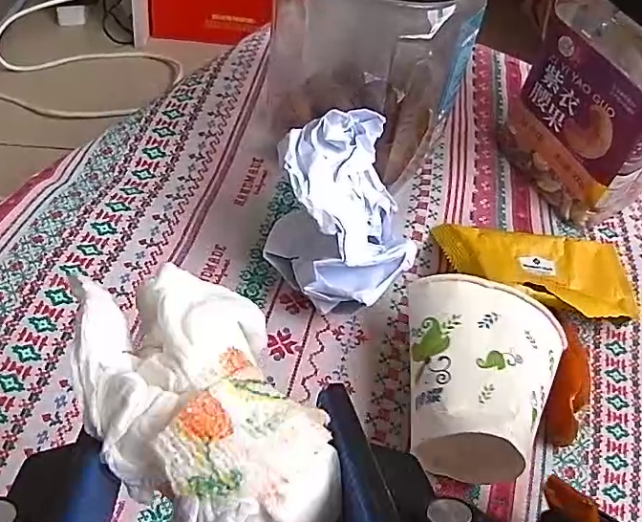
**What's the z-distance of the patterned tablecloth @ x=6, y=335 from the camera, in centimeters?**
About 26.4 cm

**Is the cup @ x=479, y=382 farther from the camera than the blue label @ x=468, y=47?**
No

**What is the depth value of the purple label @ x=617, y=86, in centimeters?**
About 29.6 cm

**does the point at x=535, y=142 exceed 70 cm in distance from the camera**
No

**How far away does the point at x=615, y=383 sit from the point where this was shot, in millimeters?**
About 310 mm

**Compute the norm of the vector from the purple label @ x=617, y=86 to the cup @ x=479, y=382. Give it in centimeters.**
About 19.1 cm

